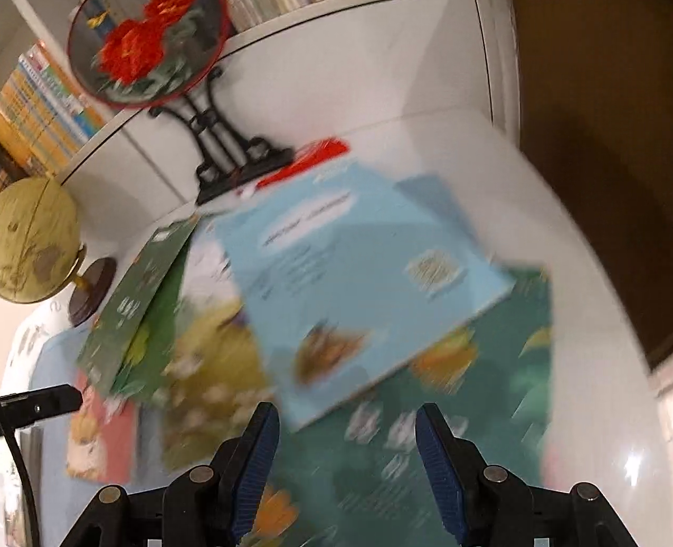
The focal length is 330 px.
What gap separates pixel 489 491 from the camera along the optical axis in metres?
0.063

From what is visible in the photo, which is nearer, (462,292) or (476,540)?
(476,540)

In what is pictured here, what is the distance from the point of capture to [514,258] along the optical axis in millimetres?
216

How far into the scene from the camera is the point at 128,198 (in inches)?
18.52

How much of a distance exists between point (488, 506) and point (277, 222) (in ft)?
0.937

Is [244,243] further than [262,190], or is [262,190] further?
[262,190]

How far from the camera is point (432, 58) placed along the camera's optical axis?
0.331 meters

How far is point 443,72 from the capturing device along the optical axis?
1.130ft

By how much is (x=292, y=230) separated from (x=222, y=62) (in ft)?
0.789

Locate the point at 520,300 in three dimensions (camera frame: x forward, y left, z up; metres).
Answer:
(0.195, -0.124, -0.014)

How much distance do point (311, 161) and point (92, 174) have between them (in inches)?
14.76

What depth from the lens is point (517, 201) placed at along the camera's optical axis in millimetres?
250

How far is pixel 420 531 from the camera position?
0.135 m

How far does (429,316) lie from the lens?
208 millimetres

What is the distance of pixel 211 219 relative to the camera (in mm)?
353

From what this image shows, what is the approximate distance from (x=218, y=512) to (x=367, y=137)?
41.1 centimetres

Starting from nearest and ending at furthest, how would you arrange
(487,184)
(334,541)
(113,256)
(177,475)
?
(334,541), (177,475), (487,184), (113,256)

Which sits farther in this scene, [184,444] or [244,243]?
[244,243]

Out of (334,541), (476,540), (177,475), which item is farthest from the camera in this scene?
(177,475)

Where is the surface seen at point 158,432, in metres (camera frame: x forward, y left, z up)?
(0.234, 0.161, -0.135)

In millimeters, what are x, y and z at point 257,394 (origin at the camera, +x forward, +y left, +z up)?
(218, 57, -85)

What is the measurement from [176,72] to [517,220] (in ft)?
1.314

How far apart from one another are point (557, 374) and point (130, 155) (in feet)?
1.887
